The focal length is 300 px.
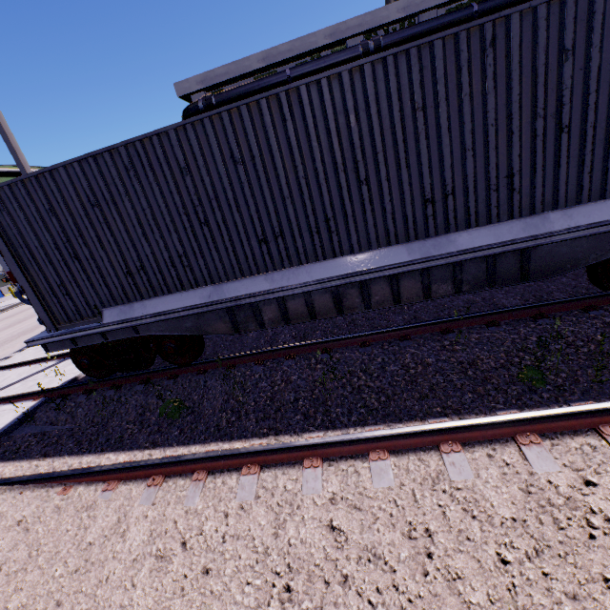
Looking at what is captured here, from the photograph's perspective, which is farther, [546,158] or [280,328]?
[280,328]

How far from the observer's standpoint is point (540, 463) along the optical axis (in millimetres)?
2783

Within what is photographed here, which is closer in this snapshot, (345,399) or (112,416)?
(345,399)

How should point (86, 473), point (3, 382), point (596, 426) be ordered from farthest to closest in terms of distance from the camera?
point (3, 382) > point (86, 473) > point (596, 426)

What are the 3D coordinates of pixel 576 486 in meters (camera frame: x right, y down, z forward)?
(2.27, 1.52, 2.56)

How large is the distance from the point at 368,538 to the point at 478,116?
489 centimetres

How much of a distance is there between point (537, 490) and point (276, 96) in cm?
517

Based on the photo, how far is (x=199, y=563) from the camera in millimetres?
2736

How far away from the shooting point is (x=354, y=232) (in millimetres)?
4605

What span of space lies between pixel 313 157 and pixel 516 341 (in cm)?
401

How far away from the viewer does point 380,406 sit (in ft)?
13.2

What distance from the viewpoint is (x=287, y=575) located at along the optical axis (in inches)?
97.8

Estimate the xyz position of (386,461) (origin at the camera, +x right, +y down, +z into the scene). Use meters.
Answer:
(0.84, 1.62, 3.16)

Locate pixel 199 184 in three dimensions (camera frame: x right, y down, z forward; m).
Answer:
(-1.60, -1.83, 4.63)

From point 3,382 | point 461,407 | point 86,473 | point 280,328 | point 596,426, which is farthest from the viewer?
point 3,382

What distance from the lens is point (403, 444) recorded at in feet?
10.7

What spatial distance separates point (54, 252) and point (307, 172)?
4607 millimetres

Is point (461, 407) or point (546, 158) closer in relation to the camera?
point (461, 407)

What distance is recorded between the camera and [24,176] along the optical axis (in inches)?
192

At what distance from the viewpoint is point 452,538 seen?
2.44 metres

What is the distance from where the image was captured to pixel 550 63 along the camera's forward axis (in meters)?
3.63

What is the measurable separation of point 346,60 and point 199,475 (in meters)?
20.8

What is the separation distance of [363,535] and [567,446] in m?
2.09
